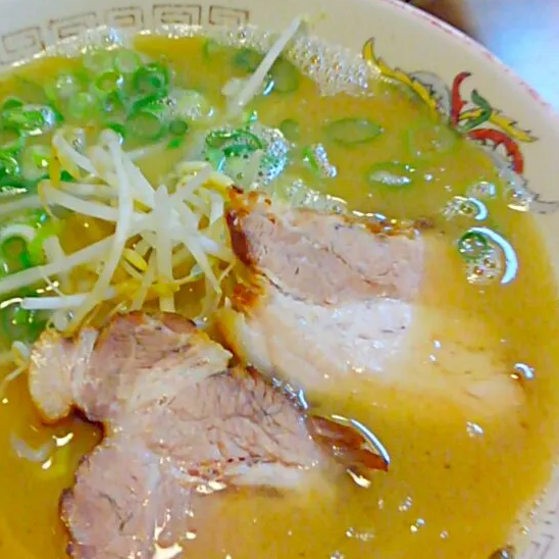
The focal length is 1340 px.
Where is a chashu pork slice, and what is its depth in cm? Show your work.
Pixel: (169, 439)
Edges: (50, 420), (356, 433)
Span in pixels = √((356 − 50)² + (433 − 420)²) = 306 px
Real span ≈ 6.7 cm
Depth = focal length × real span / span in pixels = 1340 × 6.7 / 306 = 29.3 cm
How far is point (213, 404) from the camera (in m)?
0.297
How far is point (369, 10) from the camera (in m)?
0.339
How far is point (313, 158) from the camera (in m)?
0.340
